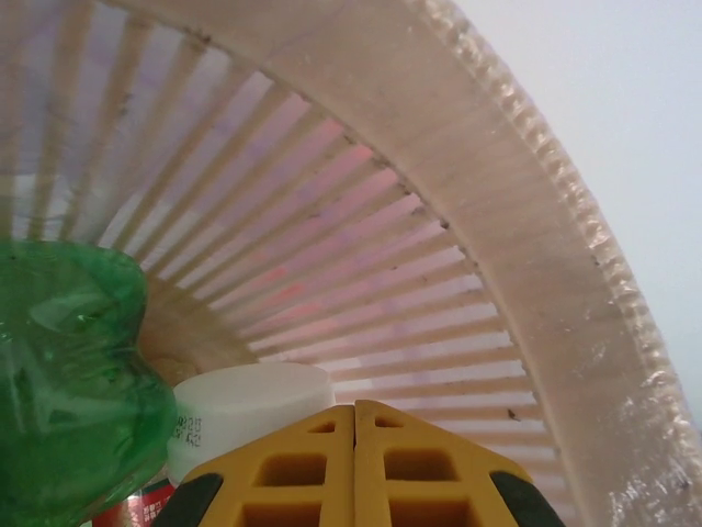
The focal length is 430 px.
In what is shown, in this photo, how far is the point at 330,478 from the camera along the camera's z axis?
0.206ft

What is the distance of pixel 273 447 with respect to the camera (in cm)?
7.2

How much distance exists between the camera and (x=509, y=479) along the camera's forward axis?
6.1 cm

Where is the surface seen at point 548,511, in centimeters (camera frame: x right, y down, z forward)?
(2.6, 3.1, 5.4)

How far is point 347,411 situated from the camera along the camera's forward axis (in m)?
0.086

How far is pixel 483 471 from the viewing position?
0.063 metres

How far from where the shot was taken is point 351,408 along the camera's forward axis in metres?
0.086

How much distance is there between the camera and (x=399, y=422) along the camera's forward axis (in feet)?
0.265

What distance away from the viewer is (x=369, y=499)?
2.24 inches

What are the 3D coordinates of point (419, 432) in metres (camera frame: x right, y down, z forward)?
(0.013, 0.030, 0.076)

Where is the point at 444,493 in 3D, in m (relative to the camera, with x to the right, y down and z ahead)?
(0.013, 0.031, 0.058)

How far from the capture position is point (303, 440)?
0.073m
